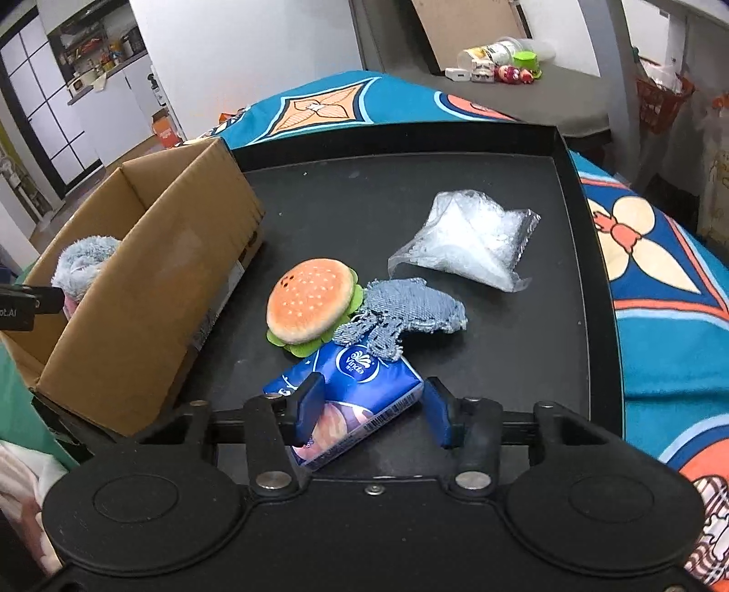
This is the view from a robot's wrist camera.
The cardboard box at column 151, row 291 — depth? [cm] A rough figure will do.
The camera is 15 cm from the cardboard box at column 151, row 291.
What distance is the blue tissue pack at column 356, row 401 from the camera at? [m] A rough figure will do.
I'd say 0.14 m.
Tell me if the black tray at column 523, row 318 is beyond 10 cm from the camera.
yep
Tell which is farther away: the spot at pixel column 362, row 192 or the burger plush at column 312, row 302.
The spot at pixel column 362, row 192, I'd say.
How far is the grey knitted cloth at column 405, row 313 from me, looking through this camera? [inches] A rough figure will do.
I'd say 6 in.
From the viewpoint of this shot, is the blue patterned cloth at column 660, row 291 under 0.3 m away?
yep
